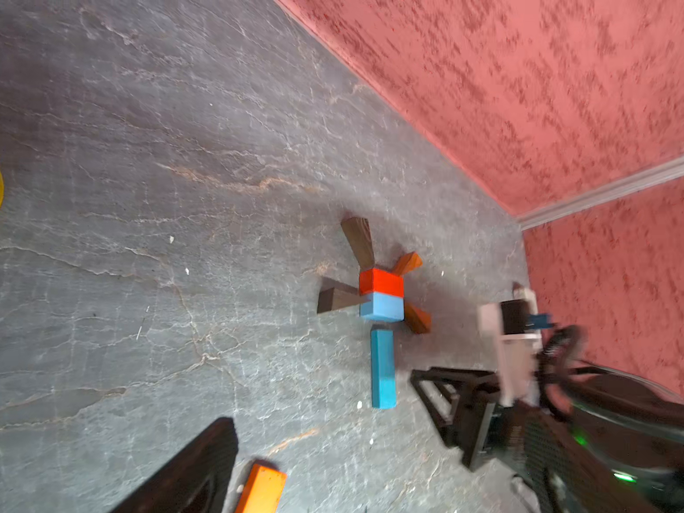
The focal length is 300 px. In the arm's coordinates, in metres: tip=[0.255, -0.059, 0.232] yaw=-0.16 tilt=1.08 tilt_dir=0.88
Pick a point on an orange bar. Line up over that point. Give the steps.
Orange bar: pixel (265, 484)
Spot straight below the gripper: (195, 408)
Gap right in the image ≈ 0.063 m
Gap up in the image ≈ -0.057 m
Image right, in the arm's axes = (cos(yaw), sin(yaw)) = (cos(-0.16), sin(-0.16)) = (0.987, -0.159)
Image up, in the arm's axes = (-sin(yaw), cos(yaw)) = (0.159, 0.987)
Move = gap right · image right + gap up · image up = 0.063 · (0.987, -0.159) + (-0.057) · (0.159, 0.987) = (0.053, -0.066) m
New position = tip + move = (0.255, -0.059) + (0.053, -0.066) = (0.308, -0.125) m
Length of the move = √(0.053² + (-0.066)²) = 0.085 m
Already lined up (within 0.02 m)? 0.085 ≥ 0.02, so no
